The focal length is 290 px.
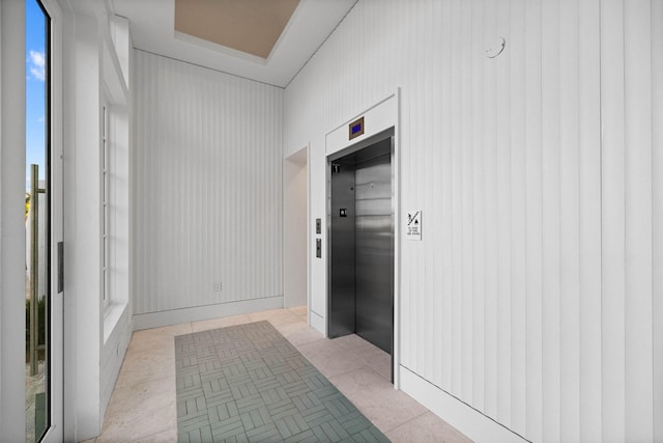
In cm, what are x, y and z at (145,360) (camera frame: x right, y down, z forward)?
(-183, 136, 289)

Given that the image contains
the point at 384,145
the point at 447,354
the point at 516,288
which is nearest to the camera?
the point at 516,288

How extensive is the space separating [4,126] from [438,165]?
2.25m

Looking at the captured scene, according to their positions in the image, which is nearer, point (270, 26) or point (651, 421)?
point (651, 421)

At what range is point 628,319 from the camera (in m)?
1.21

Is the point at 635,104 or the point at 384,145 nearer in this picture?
the point at 635,104

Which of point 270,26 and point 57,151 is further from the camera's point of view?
point 270,26

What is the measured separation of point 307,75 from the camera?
3998 millimetres

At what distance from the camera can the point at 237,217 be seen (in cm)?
438

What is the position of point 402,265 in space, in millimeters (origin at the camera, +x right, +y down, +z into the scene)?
(576, 353, 2389)

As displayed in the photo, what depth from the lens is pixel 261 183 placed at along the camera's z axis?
4551 millimetres

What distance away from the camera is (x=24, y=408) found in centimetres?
125

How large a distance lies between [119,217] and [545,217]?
3.68 m

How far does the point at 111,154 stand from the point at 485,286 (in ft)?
11.8

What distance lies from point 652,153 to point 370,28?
2376mm

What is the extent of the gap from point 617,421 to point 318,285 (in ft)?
9.30

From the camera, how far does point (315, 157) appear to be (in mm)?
3766

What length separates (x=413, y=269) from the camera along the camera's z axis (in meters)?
2.27

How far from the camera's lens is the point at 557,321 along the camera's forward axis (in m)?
1.41

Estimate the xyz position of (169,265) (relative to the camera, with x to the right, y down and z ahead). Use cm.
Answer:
(-217, 58, 393)

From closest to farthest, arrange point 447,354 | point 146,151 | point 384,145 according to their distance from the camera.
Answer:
point 447,354 → point 384,145 → point 146,151

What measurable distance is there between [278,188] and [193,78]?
1.91 meters

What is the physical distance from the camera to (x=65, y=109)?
6.03 ft
